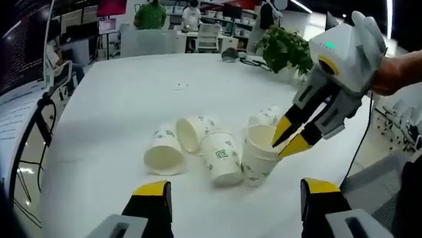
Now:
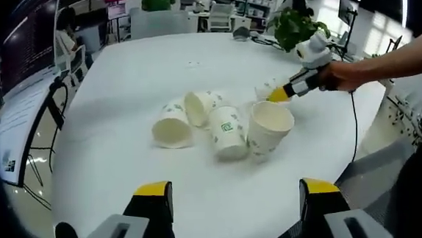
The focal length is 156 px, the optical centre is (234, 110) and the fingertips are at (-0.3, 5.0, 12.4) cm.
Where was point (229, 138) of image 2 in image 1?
[224, 165]
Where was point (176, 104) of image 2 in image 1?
[168, 130]
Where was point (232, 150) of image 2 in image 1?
[228, 177]
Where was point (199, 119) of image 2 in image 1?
[192, 145]
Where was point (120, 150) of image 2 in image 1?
[111, 176]
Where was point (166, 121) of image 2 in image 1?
[158, 148]
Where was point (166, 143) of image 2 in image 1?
[159, 169]
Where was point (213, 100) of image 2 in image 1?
[205, 126]
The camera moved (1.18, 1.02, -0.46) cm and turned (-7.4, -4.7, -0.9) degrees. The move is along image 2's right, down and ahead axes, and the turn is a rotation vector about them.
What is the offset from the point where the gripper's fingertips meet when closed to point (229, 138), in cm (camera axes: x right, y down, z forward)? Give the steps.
In image 1: (224, 165)
Lens distortion: small
Without the rotation = (224, 165) rotated by (7.4, 4.7, 0.9) degrees = (236, 143)
Shift in x = 236 - 229 = 7 px, too small to triangulate
Estimated depth: about 25.6 cm
Right of the camera = (x - centre x) * depth / focal length = (229 - 234) * 25.6 / 156 = -0.8 cm
Down from the camera = (y - centre y) * depth / focal length = (138 - 110) * 25.6 / 156 = 4.6 cm
From the fingertips = (right, down, depth) - fingertips = (-0.8, 4.6, 25.6) - (-0.3, 5.0, 12.4) = (-0.5, -0.4, 13.2) cm
If I closed now, would that point be between the fingertips? no
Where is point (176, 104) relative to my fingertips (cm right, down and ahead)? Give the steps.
In image 1: (168, 130)
Lens distortion: small
Without the rotation = (168, 130) rotated by (7.4, 4.7, 0.9) degrees = (183, 109)
Shift in x = 183 - 176 = 7 px, too small to triangulate
Estimated depth: about 29.4 cm
Right of the camera: about -11.5 cm
Down from the camera: about -1.2 cm
From the fingertips = (right, down, depth) - fingertips = (-11.5, -1.2, 29.4) - (-0.3, 5.0, 12.4) = (-11.2, -6.2, 17.0) cm
If I closed now, would that point be between the fingertips? no
